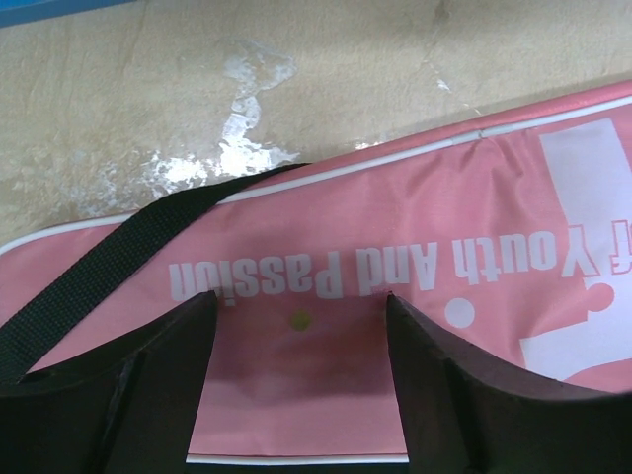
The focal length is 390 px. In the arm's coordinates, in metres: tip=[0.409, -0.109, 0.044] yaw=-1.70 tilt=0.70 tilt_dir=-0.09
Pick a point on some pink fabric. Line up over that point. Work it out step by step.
Pink fabric: pixel (499, 232)
Where the gripper would land: (302, 296)
Gap right in the picture ≈ 0.080 m
Gap up in the picture ≈ 0.027 m
Picture right, in the arm's axes = (cos(yaw), sin(yaw)) = (cos(-1.70), sin(-1.70)) = (-0.129, -0.992)
Picture up, in the arm's axes = (-sin(yaw), cos(yaw)) = (0.992, -0.129)
Move = gap right × picture right + gap up × picture up = 0.080 × (-0.129, -0.992) + 0.027 × (0.992, -0.129) = (0.016, -0.083) m
New position = tip + move = (0.409, -0.109) + (0.016, -0.083) = (0.425, -0.192) m
Length of the move = √(0.016² + (-0.083)²) = 0.085 m
Lined up before moving (within 0.02 m)? 0.085 ≥ 0.02, so no
